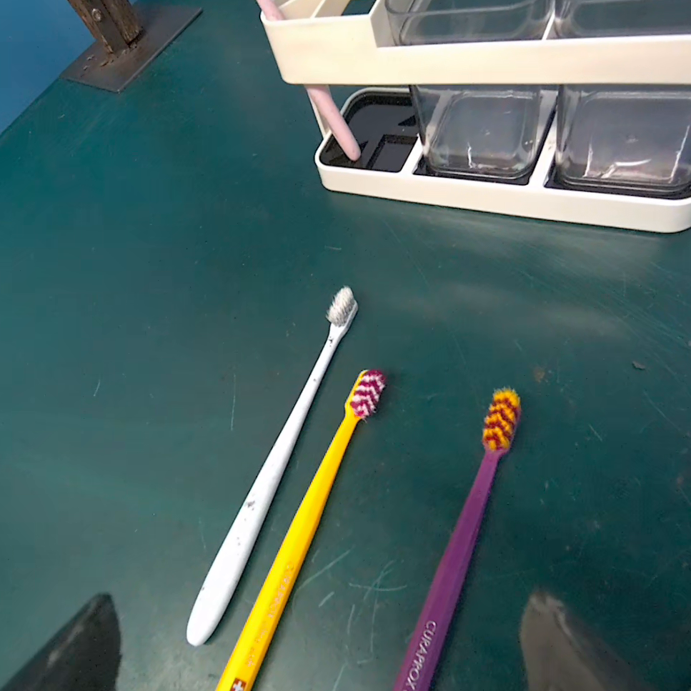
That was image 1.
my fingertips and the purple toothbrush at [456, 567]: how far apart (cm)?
12.7
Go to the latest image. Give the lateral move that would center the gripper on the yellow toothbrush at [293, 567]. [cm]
left by 0.9
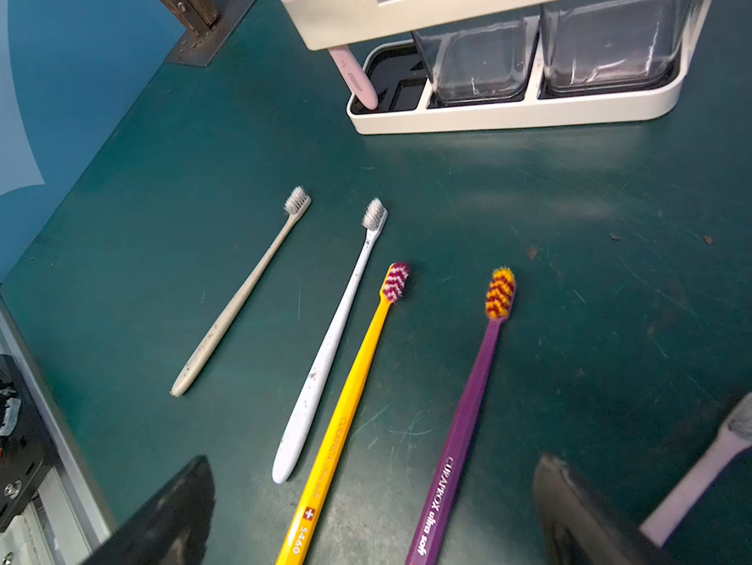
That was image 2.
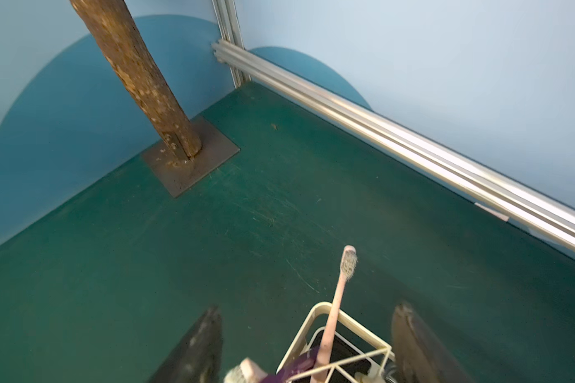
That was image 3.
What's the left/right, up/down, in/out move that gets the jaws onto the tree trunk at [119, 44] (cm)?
left by 23.6; up by 5.8; forward by 31.6
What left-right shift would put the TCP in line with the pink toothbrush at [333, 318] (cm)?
right by 2.8
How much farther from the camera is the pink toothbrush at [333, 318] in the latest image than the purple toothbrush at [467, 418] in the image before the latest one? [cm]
7.4
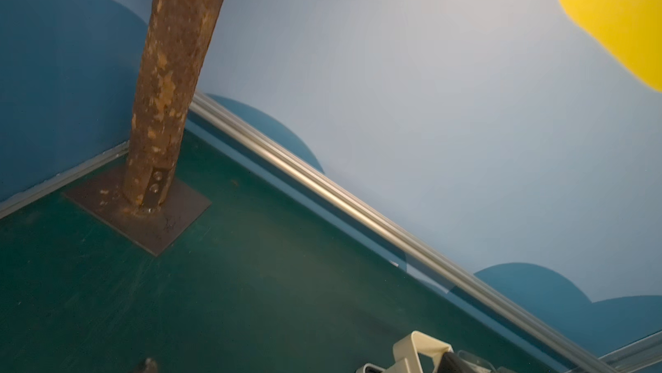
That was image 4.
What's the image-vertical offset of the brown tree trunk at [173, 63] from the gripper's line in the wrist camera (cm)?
up by 8.0
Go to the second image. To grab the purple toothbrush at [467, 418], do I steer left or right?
right
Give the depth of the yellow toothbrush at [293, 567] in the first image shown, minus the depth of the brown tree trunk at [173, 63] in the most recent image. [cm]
-3.4
